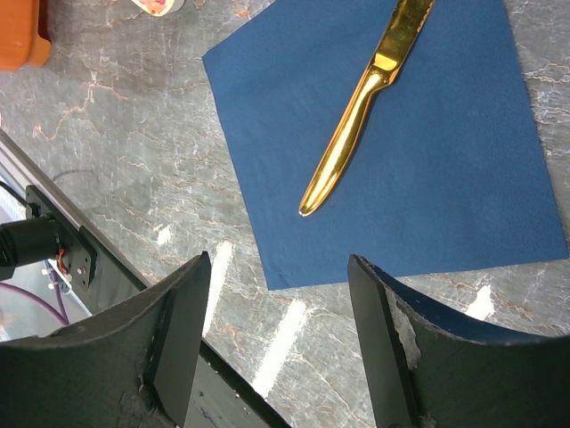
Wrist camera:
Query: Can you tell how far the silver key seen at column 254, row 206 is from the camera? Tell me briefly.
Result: I don't see any silver key in this image.
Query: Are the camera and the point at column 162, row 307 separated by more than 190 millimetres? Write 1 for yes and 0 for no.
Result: 0
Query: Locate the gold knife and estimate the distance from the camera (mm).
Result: column 361, row 107, 213 millimetres
